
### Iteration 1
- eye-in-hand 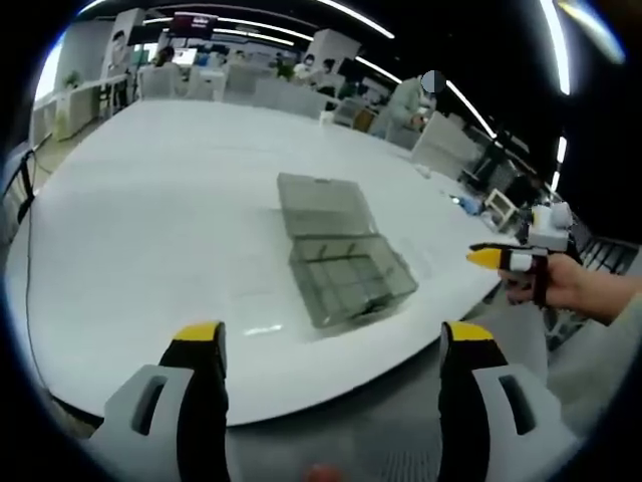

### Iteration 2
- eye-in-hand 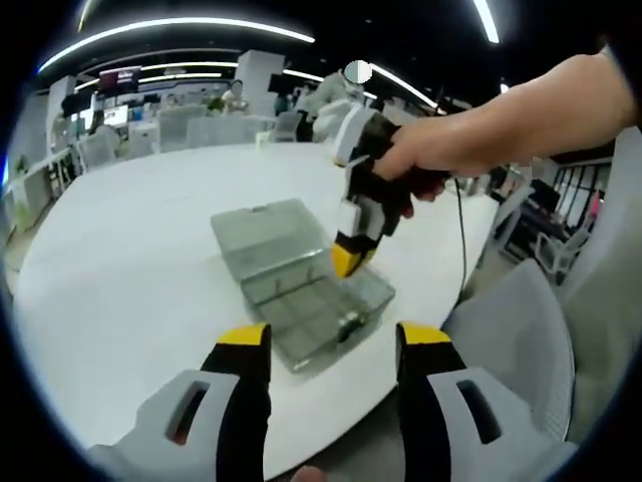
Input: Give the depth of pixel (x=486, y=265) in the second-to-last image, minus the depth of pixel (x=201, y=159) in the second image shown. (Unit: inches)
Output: -20 in

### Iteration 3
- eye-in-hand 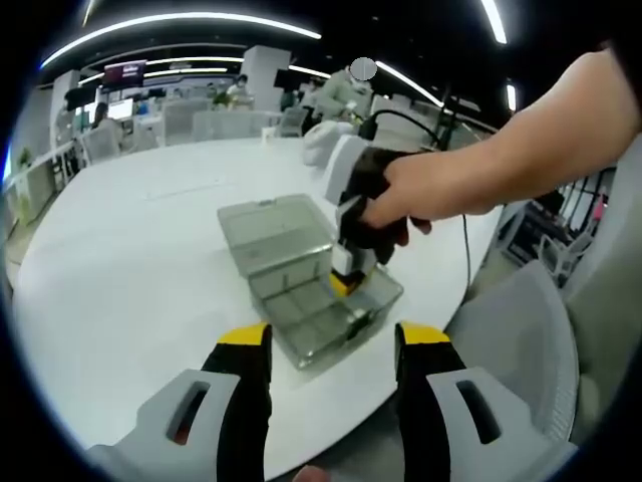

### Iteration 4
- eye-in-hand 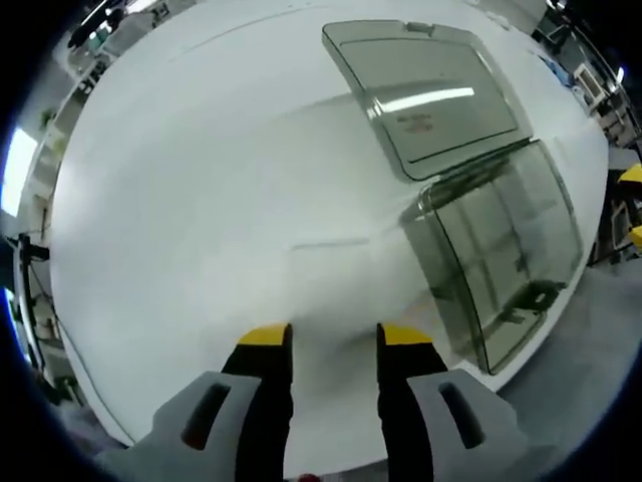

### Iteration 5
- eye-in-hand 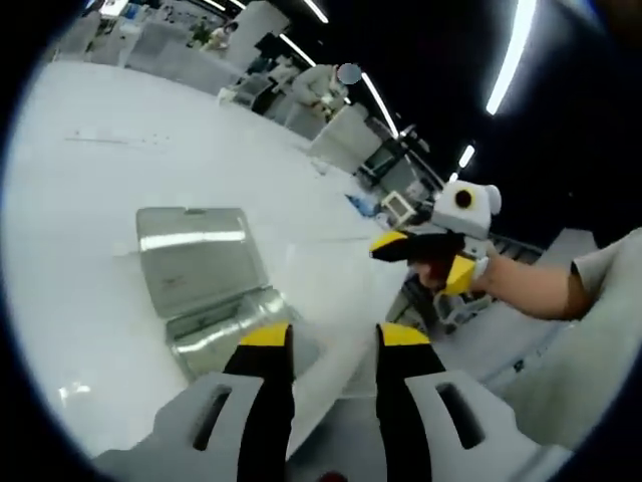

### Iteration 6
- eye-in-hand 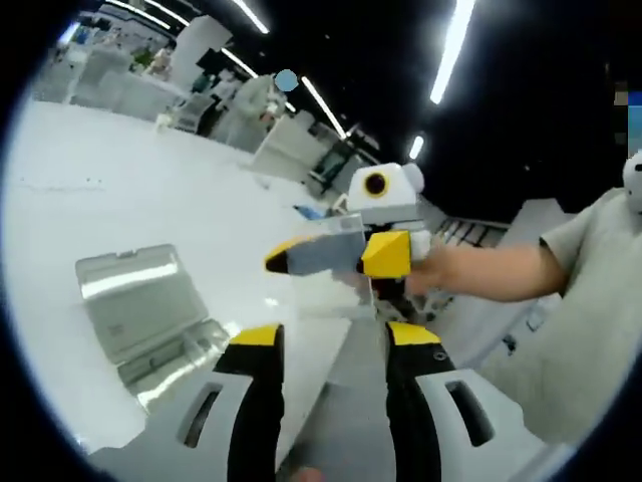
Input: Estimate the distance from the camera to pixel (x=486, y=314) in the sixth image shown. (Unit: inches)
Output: 71 in
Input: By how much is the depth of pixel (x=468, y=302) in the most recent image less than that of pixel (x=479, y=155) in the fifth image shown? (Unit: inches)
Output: 45 in
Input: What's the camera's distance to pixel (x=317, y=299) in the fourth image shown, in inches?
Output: 5 in
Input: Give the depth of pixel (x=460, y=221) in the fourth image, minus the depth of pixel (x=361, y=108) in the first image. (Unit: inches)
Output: -102 in
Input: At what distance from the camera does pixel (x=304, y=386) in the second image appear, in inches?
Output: 7 in
